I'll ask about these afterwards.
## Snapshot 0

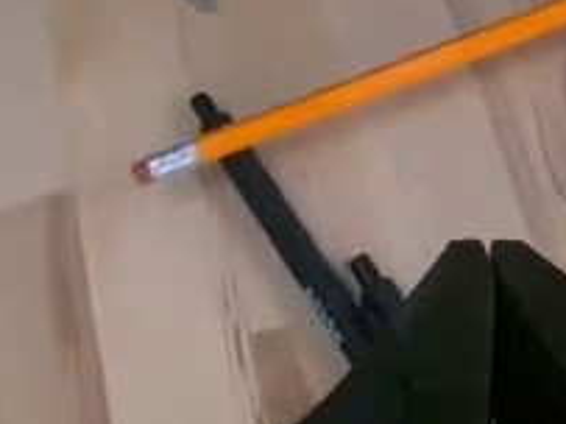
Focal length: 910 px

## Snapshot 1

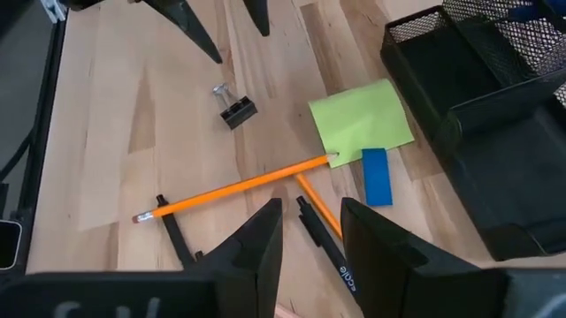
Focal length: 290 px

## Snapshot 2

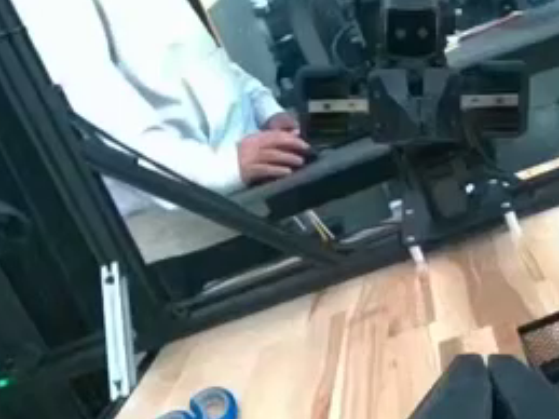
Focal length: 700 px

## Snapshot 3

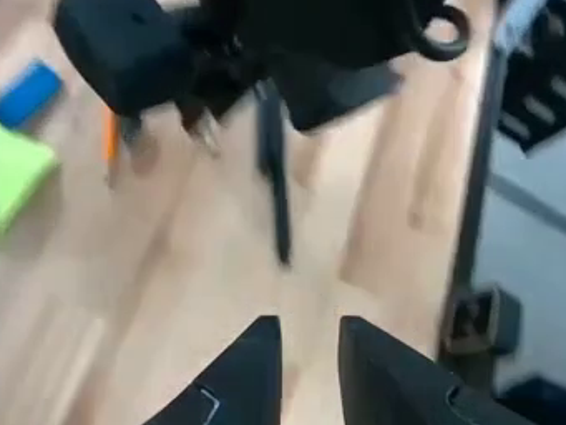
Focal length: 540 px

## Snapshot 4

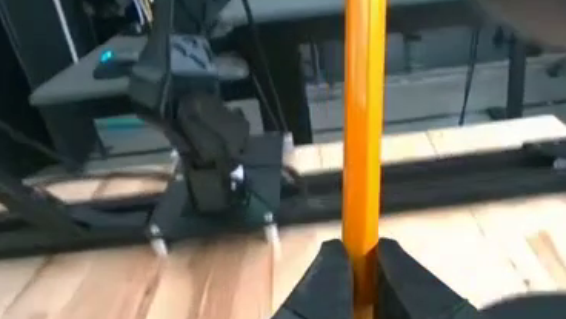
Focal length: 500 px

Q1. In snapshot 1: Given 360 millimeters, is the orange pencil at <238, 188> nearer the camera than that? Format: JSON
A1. {"result": true}

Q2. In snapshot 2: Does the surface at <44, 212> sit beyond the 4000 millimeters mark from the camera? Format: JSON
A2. {"result": false}

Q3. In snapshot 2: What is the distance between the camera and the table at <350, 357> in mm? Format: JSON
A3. {"result_mm": 584}

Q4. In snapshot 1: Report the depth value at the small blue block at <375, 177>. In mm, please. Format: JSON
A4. {"result_mm": 234}

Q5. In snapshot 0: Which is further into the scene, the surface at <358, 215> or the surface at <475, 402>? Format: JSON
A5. {"result": "surface at <358, 215>"}

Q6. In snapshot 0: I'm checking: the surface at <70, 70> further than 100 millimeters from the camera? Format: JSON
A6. {"result": true}

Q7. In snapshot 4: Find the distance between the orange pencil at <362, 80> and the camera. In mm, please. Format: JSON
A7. {"result_mm": 95}

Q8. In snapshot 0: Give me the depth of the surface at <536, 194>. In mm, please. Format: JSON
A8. {"result_mm": 238}

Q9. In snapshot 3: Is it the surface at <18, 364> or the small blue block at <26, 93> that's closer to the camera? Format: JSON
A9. {"result": "surface at <18, 364>"}

